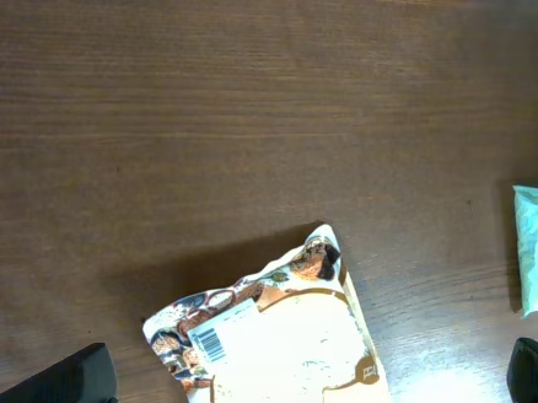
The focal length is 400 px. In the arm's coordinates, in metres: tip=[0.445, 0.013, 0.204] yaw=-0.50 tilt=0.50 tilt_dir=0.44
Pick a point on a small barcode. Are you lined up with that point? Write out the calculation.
Small barcode: pixel (210, 344)
Where the gripper would land: (223, 253)
Offset right in the picture: about -0.011 m
Offset up in the picture: about -0.059 m
Picture right, in the arm's axes = (cos(yaw), sin(yaw)) = (cos(-0.50), sin(-0.50)) = (0.878, -0.479)
Picture up, in the arm's axes = (-sin(yaw), cos(yaw)) = (0.479, 0.878)
Move = offset right * picture right + offset up * picture up = -0.011 * (0.878, -0.479) + (-0.059) * (0.479, 0.878) = (-0.038, -0.047) m
New position = tip + move = (0.445, 0.013) + (-0.038, -0.047) = (0.407, -0.034) m
Distance to move = sqrt((-0.038)^2 + (-0.047)^2) = 0.060 m
Lined up (within 0.02 m)? 0.060 >= 0.02, so no
